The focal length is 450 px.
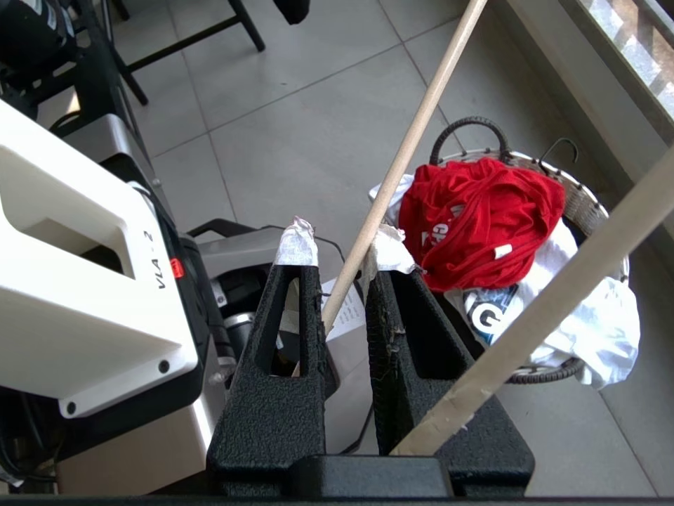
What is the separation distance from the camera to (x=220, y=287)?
0.973m

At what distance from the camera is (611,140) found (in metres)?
1.027

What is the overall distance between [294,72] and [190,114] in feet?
1.165

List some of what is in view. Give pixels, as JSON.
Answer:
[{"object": "thin white wire hanger", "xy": [412, 141]}]

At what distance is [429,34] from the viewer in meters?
1.325

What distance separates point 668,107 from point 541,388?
587 mm

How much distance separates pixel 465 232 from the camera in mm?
693

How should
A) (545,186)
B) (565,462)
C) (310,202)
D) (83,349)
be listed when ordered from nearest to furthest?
(83,349)
(545,186)
(565,462)
(310,202)

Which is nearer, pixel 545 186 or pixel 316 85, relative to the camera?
pixel 545 186

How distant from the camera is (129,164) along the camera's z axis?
47.1 cm

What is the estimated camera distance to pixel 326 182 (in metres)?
1.258

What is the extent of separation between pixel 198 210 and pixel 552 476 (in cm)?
108.1

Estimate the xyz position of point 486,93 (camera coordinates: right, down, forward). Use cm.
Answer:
(38.8, -41.8, 123.5)

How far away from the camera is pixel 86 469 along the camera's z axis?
0.377m

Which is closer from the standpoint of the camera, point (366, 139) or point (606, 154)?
point (606, 154)

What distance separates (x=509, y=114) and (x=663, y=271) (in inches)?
19.69

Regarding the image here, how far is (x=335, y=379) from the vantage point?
0.832 m

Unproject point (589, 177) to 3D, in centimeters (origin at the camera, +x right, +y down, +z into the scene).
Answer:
(58.6, -17.6, 112.0)
